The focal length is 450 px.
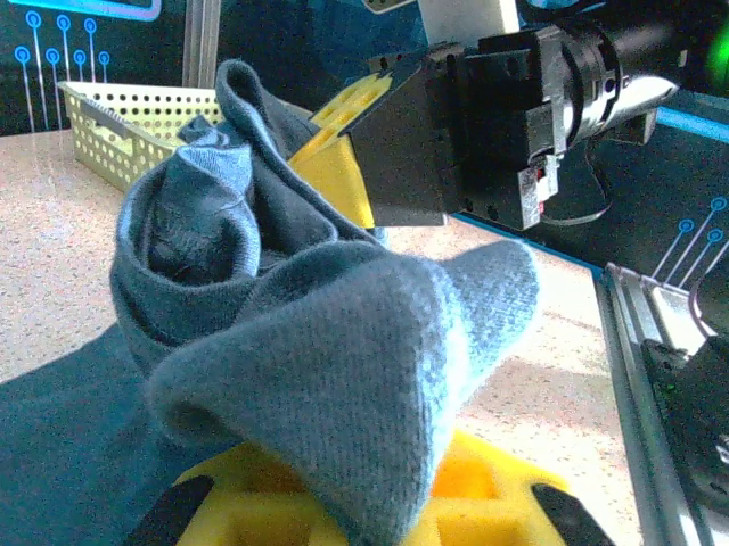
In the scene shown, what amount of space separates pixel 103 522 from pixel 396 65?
0.737 feet

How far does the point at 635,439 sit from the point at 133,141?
0.490 m

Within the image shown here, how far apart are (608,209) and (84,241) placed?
62.8cm

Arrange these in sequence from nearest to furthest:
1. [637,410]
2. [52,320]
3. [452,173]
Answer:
1. [452,173]
2. [52,320]
3. [637,410]

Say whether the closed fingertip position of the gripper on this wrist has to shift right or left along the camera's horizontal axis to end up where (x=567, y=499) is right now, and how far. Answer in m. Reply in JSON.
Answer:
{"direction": "right", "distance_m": 0.026}

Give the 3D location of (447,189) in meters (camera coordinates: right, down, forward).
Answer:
(0.033, -0.033, 0.175)

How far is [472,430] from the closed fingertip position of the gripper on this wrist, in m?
0.226

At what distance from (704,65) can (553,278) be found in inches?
14.66

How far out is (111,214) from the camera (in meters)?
0.421

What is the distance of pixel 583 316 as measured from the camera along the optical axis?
1.579 ft

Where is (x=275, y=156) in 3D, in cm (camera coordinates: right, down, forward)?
(-2.8, -3.6, 13.7)

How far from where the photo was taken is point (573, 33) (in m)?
0.189

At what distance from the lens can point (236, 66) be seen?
14.6 centimetres

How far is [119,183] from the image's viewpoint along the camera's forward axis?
46.0 centimetres

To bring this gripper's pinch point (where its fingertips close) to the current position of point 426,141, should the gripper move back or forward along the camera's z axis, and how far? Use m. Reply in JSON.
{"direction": "forward", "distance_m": 0.070}

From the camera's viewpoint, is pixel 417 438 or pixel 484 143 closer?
pixel 417 438

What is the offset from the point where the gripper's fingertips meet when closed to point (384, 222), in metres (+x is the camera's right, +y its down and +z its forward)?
(0.006, -0.053, 0.072)

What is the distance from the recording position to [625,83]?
19.3 centimetres

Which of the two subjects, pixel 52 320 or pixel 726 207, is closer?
pixel 52 320

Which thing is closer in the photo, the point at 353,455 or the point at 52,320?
the point at 353,455

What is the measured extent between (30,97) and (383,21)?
0.474m

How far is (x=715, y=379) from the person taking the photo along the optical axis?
0.334 m

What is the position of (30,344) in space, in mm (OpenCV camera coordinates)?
(-203, 44, 266)

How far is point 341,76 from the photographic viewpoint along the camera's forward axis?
69.0 cm

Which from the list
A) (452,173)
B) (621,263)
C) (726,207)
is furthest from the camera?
(621,263)

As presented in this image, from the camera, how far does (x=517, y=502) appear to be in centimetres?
5.8

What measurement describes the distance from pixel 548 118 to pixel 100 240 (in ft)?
1.212
